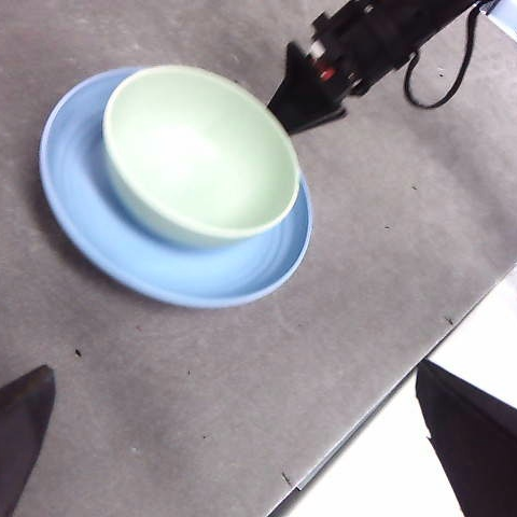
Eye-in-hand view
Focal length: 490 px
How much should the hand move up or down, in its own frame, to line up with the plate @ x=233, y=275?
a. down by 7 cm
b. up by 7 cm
a
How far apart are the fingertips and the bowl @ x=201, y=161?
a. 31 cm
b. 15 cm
a
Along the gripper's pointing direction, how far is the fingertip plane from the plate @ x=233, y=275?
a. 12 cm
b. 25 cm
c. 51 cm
b
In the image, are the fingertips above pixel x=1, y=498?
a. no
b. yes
b
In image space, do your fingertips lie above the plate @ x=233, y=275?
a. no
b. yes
a
